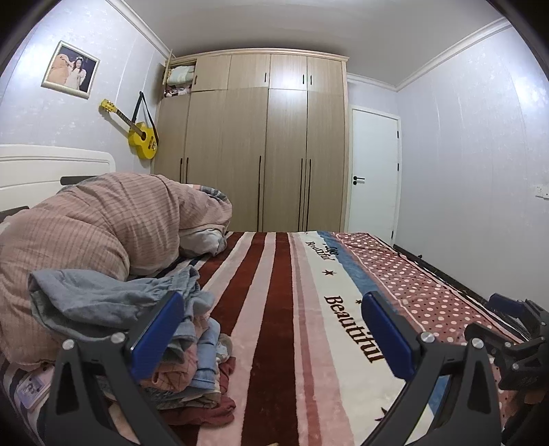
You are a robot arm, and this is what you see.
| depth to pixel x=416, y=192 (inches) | 89 |
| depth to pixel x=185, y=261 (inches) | 34 |
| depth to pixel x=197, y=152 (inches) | 80 |
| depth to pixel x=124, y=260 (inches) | 18 |
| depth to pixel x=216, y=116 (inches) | 76 |
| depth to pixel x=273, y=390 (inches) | 11 |
